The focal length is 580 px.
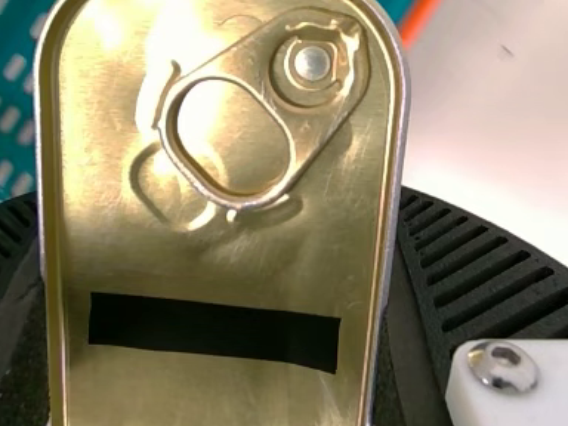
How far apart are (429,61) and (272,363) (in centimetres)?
23.9

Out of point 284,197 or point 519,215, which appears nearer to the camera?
point 284,197

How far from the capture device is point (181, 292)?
0.324 ft

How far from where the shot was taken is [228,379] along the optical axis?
10.2 cm

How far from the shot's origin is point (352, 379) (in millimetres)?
100

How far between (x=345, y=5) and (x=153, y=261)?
5.2cm

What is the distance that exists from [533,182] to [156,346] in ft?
0.867

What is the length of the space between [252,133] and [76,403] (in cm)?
5.7

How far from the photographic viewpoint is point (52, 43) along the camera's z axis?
88 mm

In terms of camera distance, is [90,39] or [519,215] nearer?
[90,39]

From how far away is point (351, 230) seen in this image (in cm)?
9.4

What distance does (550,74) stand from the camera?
0.305 metres

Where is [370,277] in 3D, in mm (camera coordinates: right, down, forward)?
(14, 10, 96)

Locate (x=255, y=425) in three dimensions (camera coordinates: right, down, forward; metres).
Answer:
(-0.005, 0.036, 0.103)

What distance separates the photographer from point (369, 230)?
0.309 feet

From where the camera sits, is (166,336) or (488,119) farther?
(488,119)

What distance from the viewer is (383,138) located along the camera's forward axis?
0.297 ft

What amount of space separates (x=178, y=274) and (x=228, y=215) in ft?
0.044

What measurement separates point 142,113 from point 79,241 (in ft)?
0.081

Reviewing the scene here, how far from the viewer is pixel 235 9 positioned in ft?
0.287

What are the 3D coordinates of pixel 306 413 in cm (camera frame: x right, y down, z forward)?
(0.4, 3.4, 10.2)
